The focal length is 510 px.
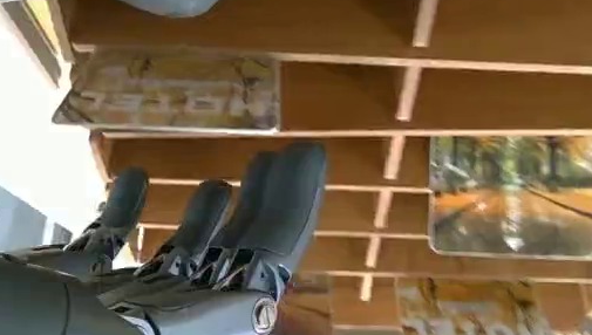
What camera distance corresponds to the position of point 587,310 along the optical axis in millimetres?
235

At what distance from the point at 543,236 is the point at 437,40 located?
0.259ft

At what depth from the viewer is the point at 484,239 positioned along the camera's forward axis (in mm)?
180

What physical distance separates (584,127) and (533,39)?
34mm

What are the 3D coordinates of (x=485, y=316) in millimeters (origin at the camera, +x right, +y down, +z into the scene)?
(72, 58, 205)

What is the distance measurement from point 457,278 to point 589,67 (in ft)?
0.33

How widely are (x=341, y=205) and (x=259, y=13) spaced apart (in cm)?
8.4

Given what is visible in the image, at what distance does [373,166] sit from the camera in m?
0.18

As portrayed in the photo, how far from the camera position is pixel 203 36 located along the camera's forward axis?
0.14 metres

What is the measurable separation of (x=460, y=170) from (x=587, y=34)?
54mm

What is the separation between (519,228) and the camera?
0.588ft

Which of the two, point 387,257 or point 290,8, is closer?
point 290,8

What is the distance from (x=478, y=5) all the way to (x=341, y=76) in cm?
4.4

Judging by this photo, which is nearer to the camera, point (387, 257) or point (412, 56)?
point (412, 56)

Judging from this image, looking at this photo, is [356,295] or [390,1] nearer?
[390,1]

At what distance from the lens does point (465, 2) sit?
0.15 m

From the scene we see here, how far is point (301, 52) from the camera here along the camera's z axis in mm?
140

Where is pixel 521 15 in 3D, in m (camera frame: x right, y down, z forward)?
(0.062, -0.043, 0.152)

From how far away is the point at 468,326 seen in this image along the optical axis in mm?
201

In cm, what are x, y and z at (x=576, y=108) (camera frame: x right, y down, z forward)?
(8.4, -1.8, 16.6)

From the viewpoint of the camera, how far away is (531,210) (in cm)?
17.9
